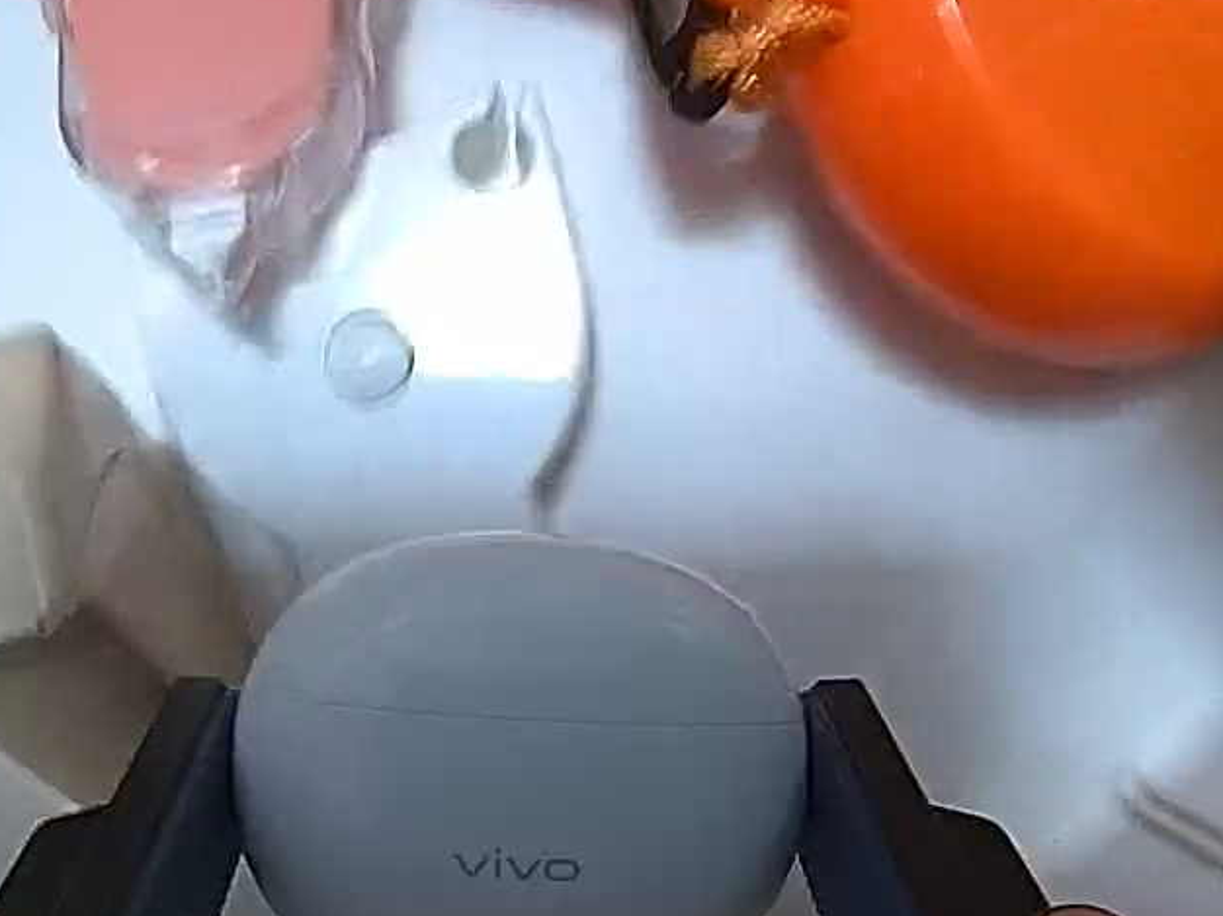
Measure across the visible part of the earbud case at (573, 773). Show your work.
Real size ~ 5.0 cm
Edge pixels: (233, 773), (805, 773)
Apparent size = 805 - 233 = 572 px
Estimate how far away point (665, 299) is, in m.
0.15
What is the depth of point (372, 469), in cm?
13.6
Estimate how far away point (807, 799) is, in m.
0.10
